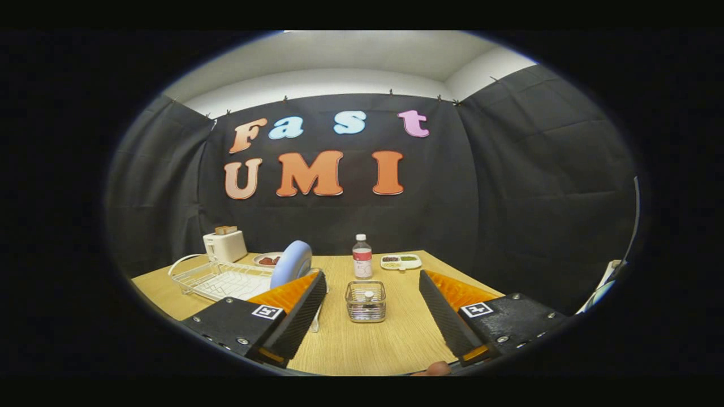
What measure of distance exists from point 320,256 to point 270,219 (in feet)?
1.07

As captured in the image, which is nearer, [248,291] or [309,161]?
[248,291]

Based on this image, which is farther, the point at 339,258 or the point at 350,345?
the point at 339,258

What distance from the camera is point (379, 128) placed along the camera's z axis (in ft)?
2.80

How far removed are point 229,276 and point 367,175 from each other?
2.535 feet

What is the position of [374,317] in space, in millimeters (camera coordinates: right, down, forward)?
(18, 249, 317)

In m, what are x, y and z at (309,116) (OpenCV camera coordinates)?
(-0.298, -0.573, 0.832)

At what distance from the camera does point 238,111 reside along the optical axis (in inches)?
31.54

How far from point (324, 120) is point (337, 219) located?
589mm

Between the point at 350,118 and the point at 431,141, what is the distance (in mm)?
443

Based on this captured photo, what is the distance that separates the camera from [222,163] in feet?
2.63

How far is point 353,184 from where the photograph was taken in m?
0.85

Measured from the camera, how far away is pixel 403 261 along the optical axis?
27.33 inches

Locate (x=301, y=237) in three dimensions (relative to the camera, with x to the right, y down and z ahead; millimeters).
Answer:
(-309, 146, 839)

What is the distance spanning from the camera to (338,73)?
3.119 ft

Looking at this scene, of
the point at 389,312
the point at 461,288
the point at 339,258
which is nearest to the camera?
the point at 461,288

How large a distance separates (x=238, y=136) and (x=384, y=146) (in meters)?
0.84

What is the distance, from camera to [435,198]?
2.872 feet

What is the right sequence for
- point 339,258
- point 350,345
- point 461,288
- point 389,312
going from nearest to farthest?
point 461,288, point 350,345, point 389,312, point 339,258

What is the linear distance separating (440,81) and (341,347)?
69.77 inches

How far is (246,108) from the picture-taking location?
2.643 ft

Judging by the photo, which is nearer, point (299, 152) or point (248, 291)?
point (248, 291)

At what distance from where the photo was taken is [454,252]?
88.3 centimetres
